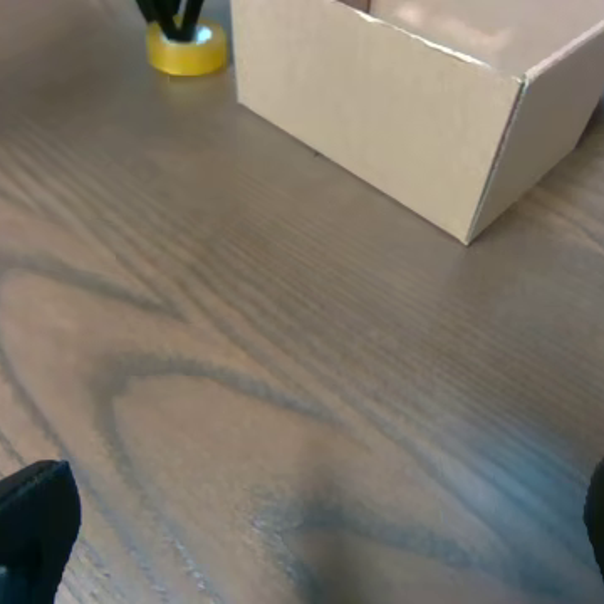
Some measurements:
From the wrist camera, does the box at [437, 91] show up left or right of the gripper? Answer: Right
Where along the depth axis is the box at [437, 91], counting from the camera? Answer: 26.0 cm
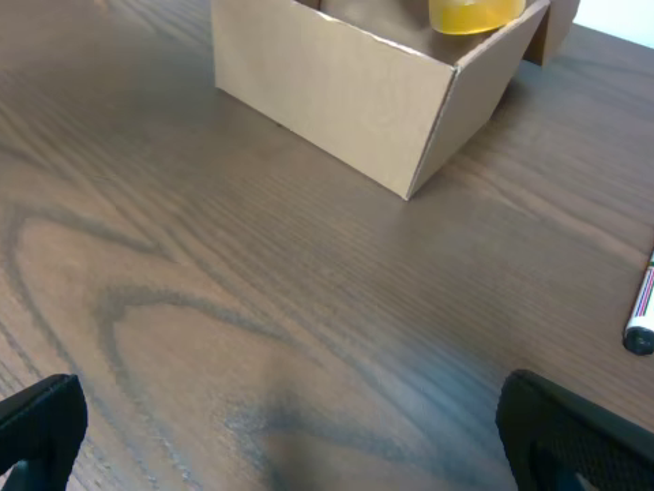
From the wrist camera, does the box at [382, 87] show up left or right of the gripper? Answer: Right
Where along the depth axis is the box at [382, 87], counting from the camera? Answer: 26.6 cm
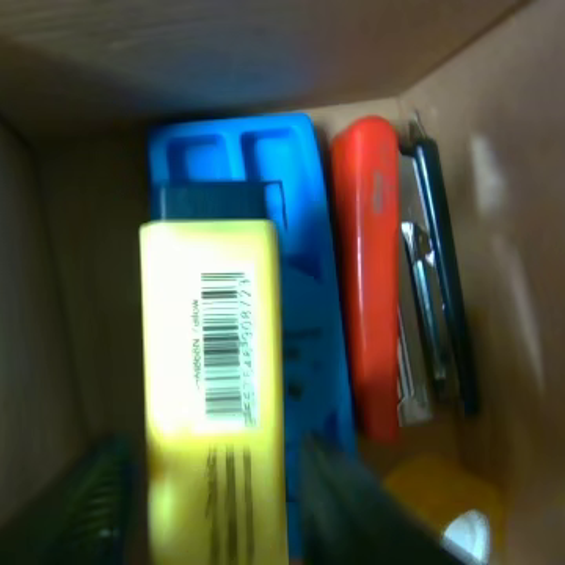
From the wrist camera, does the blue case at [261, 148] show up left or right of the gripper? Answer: Right
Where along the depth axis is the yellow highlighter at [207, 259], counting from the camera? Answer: 8.4 cm
